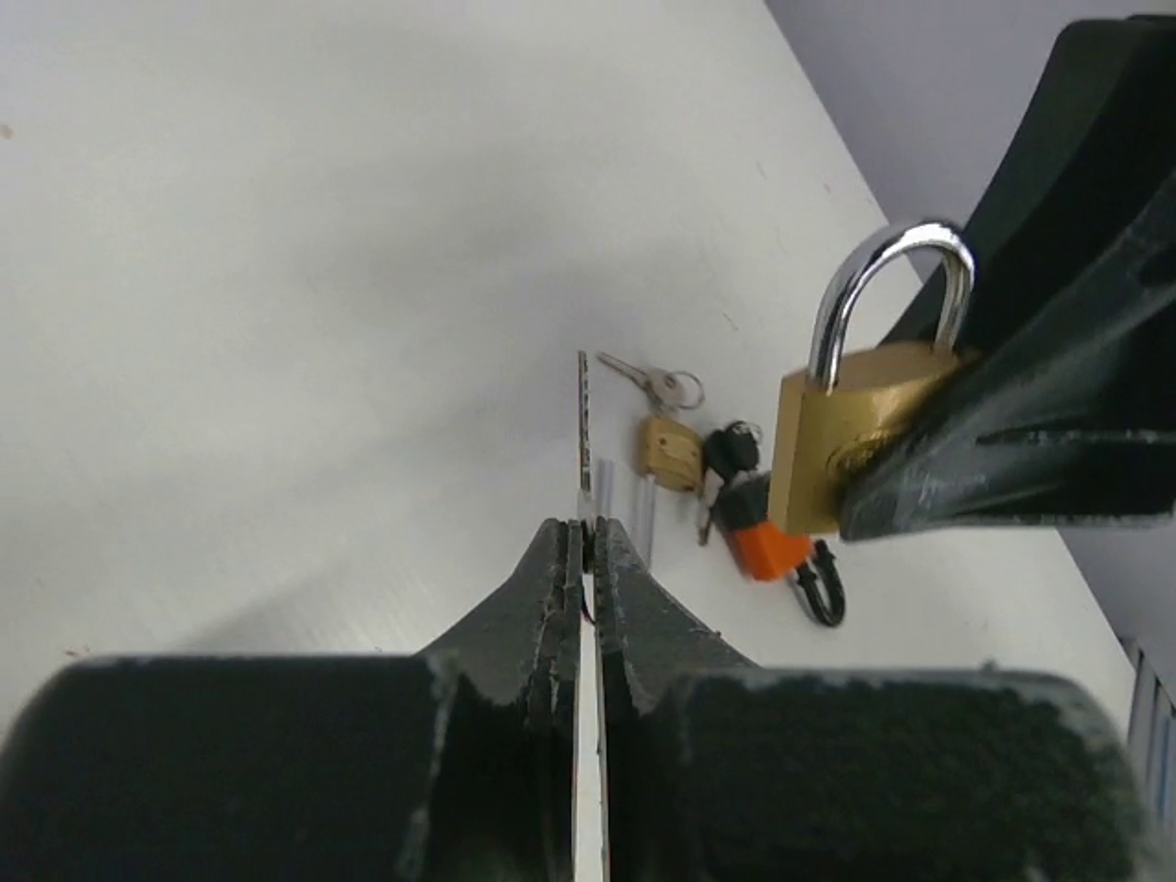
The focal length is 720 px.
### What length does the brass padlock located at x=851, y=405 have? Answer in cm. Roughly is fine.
Roughly 6 cm.

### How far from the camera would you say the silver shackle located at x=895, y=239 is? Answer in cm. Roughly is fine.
Roughly 14 cm.

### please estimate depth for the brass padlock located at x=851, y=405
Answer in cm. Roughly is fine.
Roughly 15 cm.

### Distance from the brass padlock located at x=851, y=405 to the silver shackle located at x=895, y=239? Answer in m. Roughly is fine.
Roughly 0.03 m.

